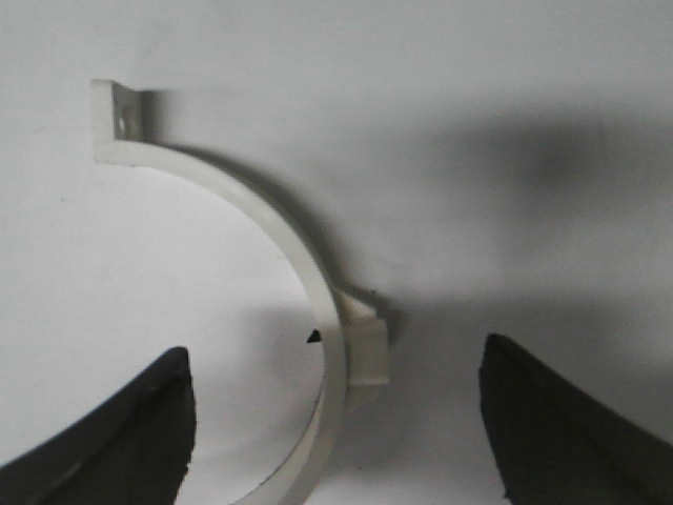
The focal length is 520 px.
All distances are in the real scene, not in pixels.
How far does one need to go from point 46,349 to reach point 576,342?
0.162 m

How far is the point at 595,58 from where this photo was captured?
0.155 meters

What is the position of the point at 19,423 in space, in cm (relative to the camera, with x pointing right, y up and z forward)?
(-9.6, -5.6, 16.0)

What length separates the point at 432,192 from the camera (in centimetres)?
15.7

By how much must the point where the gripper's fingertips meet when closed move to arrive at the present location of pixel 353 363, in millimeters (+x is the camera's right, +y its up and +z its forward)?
(3, -3, 29)

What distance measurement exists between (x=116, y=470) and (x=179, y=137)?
102mm

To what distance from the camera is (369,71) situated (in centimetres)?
15.4

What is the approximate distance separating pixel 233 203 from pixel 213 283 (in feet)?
0.106

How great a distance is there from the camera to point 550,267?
0.522 feet

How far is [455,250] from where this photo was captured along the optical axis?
15.8cm

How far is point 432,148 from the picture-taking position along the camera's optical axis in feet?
0.512

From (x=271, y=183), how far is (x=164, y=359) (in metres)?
0.067

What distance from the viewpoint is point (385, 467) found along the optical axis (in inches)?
6.42

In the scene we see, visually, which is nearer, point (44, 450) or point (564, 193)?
point (44, 450)

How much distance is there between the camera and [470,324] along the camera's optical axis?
160mm

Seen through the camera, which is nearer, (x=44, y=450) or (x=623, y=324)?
(x=44, y=450)

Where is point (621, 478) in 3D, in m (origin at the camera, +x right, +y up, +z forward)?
(0.035, -0.029, 0.064)

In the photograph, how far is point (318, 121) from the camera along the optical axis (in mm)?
155

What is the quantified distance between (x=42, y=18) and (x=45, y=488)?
13.9 cm

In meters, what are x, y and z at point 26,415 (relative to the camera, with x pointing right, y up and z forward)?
(-0.094, -0.054, 0.160)

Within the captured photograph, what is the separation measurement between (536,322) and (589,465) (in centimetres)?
9.3

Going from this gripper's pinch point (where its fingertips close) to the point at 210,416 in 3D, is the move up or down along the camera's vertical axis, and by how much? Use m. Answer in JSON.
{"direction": "down", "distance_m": 0.022}

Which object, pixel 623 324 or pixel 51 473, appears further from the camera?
pixel 623 324

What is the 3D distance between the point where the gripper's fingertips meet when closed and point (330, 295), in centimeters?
2.9

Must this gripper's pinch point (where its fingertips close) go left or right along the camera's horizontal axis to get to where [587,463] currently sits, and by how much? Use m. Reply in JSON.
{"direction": "right", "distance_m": 0.032}
